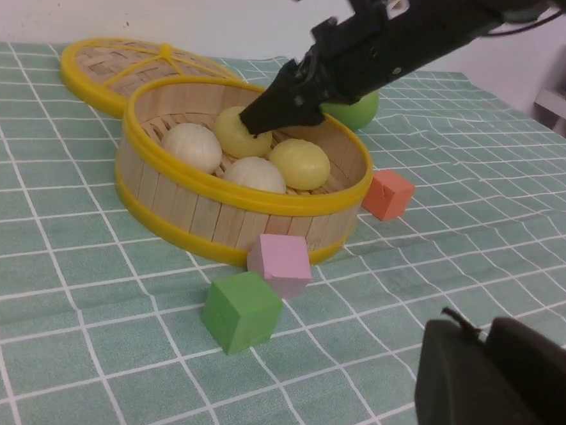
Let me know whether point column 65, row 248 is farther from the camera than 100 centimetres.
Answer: No.
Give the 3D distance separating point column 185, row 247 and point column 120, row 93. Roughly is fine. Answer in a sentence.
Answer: The distance of point column 185, row 247 from point column 120, row 93 is about 24 centimetres.
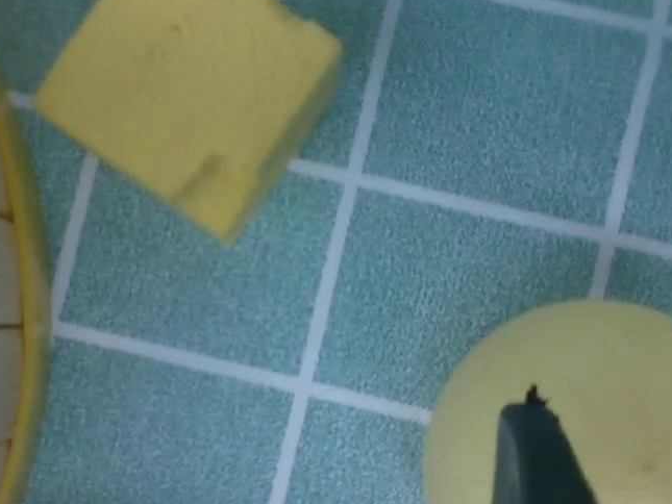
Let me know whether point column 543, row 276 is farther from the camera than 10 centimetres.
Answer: Yes.
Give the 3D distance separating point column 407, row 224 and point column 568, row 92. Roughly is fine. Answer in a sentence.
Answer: The distance of point column 407, row 224 from point column 568, row 92 is about 4 centimetres.
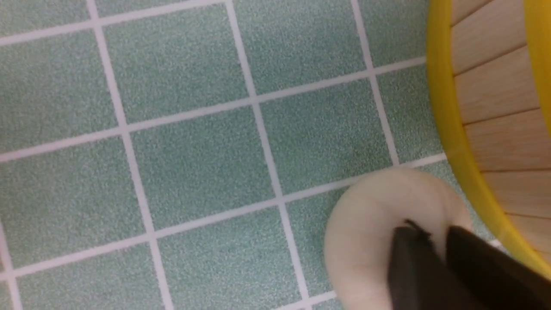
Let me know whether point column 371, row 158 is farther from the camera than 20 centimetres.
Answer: No.
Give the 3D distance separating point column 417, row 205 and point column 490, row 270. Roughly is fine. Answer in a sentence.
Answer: The distance of point column 417, row 205 from point column 490, row 270 is about 3 centimetres.
